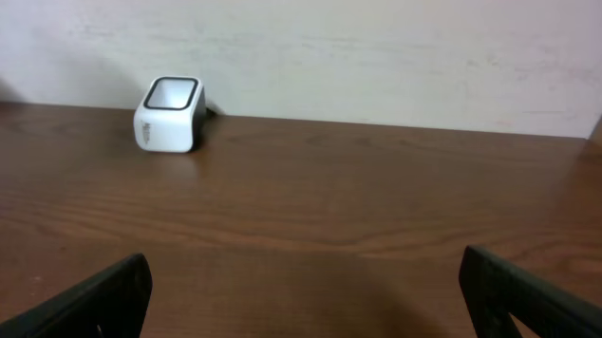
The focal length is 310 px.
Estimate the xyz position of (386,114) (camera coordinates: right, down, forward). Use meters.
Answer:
(0.166, -0.106, 0.596)

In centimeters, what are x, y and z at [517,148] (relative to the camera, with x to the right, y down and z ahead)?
(38.6, -3.7, 54.8)

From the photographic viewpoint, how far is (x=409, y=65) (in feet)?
1.79

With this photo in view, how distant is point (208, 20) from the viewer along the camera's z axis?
1.721ft

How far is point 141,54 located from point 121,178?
10.70 inches

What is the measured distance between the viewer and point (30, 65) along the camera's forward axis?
581 millimetres

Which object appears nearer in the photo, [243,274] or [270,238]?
[243,274]

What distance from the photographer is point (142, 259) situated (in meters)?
0.09

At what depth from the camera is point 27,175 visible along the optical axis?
408mm

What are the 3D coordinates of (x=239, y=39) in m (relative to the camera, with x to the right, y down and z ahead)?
(-0.108, -0.228, 0.539)

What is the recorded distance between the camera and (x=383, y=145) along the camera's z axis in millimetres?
532

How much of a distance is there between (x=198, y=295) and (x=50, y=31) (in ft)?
1.91

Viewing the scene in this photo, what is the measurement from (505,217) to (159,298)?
1.300ft

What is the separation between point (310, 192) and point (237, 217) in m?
0.10

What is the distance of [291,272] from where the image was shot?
0.965 ft

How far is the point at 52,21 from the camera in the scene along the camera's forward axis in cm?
53.7

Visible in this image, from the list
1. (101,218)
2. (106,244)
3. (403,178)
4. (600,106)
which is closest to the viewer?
(106,244)

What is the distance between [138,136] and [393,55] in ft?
1.45

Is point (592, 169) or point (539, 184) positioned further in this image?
point (592, 169)

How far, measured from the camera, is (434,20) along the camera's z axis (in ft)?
1.67

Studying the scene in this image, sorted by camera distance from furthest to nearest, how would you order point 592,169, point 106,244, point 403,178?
1. point 592,169
2. point 403,178
3. point 106,244

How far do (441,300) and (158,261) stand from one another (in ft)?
0.88

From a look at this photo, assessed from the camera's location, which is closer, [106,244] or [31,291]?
[31,291]
